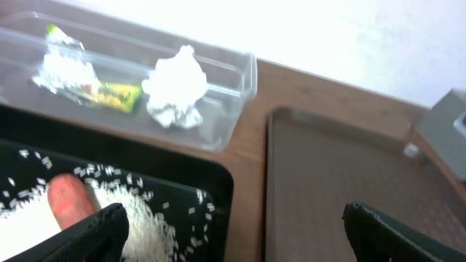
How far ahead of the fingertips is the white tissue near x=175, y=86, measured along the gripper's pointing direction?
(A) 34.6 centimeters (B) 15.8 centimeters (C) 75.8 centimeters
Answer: (B)
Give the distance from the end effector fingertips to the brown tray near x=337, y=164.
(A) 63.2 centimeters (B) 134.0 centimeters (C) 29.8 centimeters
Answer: (C)
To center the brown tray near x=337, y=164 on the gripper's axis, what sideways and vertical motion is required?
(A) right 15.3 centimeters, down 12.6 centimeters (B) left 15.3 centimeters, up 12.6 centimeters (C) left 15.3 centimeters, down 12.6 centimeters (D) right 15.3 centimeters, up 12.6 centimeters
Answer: (A)
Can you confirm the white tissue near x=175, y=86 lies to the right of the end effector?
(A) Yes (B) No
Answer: (B)
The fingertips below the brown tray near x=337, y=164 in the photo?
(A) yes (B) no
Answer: (A)
